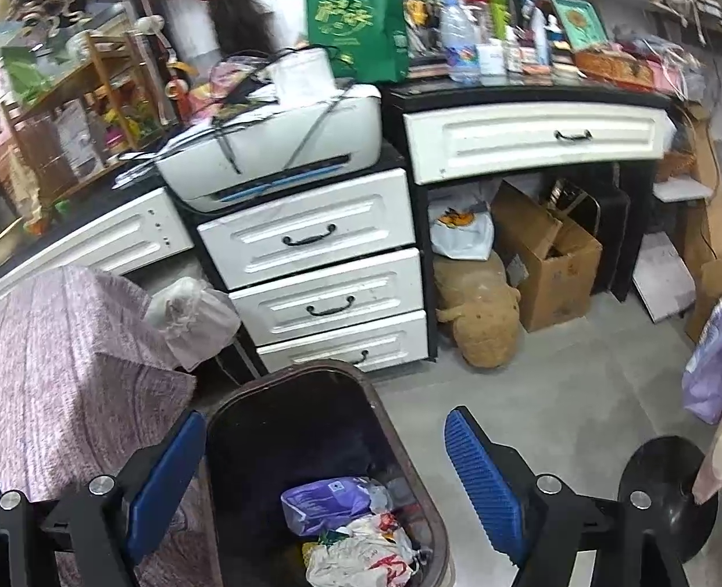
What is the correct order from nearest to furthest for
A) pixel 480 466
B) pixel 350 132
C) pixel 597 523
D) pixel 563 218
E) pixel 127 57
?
pixel 597 523 < pixel 480 466 < pixel 350 132 < pixel 127 57 < pixel 563 218

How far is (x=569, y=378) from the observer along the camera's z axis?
35.12 inches

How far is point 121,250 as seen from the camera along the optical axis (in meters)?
0.65

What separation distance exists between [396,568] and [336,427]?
0.21 m

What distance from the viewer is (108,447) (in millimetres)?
220

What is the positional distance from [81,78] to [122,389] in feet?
2.78

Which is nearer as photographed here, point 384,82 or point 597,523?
point 597,523

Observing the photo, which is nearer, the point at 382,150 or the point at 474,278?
the point at 382,150

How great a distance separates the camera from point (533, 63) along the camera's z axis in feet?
2.44

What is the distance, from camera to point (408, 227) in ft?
2.47

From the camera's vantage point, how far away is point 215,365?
3.435 ft

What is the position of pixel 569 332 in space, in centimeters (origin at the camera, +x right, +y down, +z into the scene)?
(67.9, 11.1, 101.5)

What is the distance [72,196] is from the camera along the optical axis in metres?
0.74

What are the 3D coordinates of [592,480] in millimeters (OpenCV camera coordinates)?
(583, 437, 654)

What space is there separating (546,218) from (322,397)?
2.682 ft

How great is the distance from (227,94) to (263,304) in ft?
1.57

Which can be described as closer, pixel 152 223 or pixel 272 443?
pixel 272 443

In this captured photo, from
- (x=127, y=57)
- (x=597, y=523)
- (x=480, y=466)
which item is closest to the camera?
(x=597, y=523)

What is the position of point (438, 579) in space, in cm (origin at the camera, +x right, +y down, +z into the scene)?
(6.8, 22.0, 21.0)

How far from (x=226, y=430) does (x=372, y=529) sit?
10.90 inches

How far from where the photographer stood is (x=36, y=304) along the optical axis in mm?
377

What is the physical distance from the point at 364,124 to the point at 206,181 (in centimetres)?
30.0

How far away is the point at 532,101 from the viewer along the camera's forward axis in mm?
608
